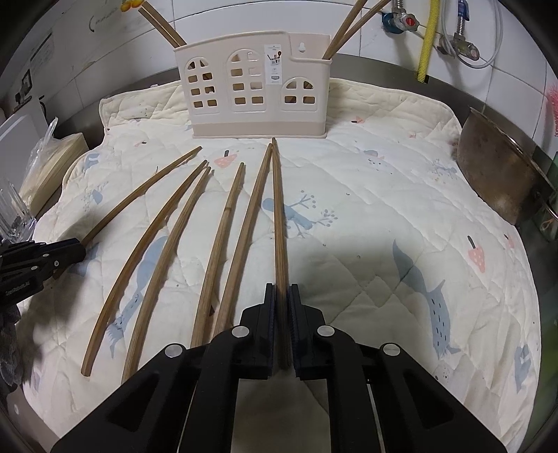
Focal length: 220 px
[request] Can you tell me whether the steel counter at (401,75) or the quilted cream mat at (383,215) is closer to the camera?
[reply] the quilted cream mat
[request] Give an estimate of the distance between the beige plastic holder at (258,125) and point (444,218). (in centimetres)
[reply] 24.0 centimeters
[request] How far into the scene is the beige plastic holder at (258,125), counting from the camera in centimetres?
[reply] 24.8 centimeters
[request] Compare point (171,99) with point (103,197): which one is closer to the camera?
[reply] point (103,197)
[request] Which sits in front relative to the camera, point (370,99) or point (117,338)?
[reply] point (117,338)
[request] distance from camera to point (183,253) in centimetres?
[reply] 14.7 centimeters
